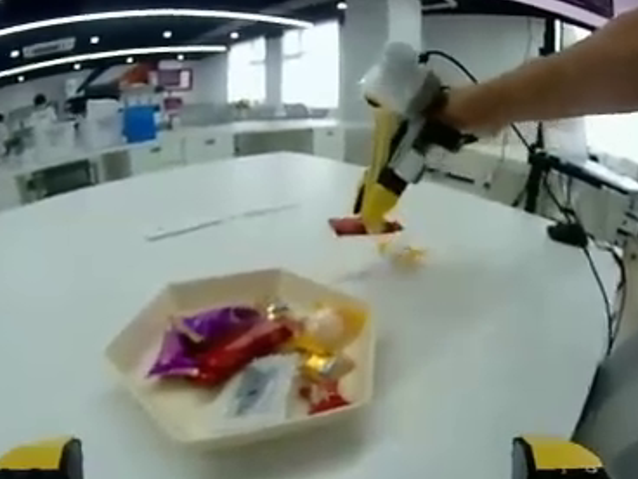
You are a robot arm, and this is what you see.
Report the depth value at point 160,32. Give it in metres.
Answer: Roughly 5.31 metres from the viewpoint.
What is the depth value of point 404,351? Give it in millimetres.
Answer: It's 304 millimetres away.
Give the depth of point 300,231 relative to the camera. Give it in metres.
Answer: Estimated at 0.58 metres.
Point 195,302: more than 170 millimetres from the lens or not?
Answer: Yes
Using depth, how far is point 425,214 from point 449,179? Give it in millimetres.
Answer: About 4320 millimetres apart.
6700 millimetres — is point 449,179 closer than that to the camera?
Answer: Yes
